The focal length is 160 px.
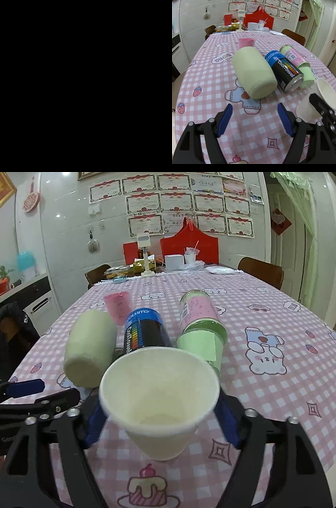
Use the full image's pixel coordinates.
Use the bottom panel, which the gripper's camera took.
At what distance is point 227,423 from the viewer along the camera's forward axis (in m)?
0.079

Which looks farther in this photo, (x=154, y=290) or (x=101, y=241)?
(x=101, y=241)

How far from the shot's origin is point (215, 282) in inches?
23.36

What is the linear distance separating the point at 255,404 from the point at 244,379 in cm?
4.2

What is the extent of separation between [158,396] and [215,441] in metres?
0.080

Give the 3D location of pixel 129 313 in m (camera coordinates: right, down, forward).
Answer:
(-0.084, -0.058, 0.336)

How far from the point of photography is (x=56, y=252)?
999 millimetres

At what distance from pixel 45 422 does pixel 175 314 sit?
33.7cm

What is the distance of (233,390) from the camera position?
0.599 ft

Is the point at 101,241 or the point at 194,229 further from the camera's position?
the point at 101,241

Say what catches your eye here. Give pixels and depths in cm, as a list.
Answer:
- white paper cup (162, 404): 12.5 cm

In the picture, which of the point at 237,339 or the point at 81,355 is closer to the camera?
the point at 81,355

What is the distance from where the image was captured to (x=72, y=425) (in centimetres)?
6.2

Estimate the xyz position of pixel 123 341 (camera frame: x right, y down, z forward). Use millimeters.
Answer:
(-84, 3, 289)

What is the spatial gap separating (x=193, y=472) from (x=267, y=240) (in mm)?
1750

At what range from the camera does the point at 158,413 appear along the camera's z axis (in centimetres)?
12.6

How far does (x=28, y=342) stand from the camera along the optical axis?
29.15 inches

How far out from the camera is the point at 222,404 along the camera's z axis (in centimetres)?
9.0
